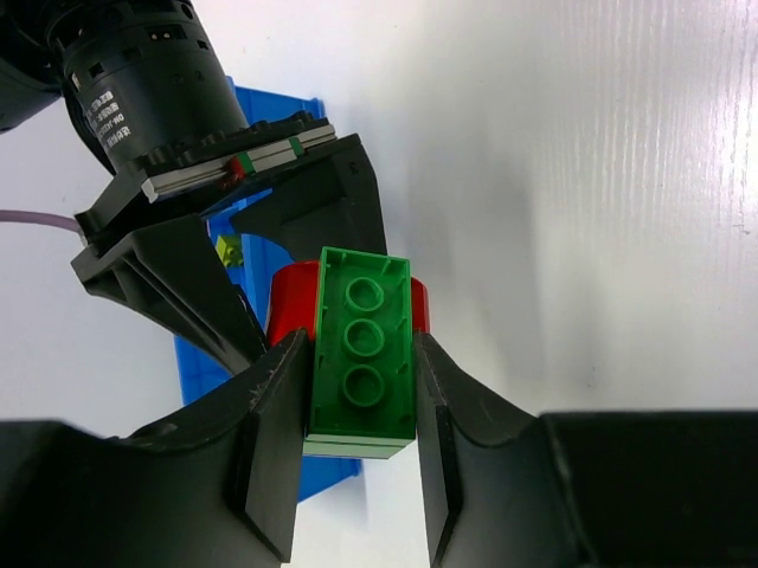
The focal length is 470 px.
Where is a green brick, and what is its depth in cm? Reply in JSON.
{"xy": [364, 393], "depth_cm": 14.0}
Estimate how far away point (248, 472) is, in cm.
7.6
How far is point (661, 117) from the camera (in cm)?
20.8
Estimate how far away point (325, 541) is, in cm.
47.2
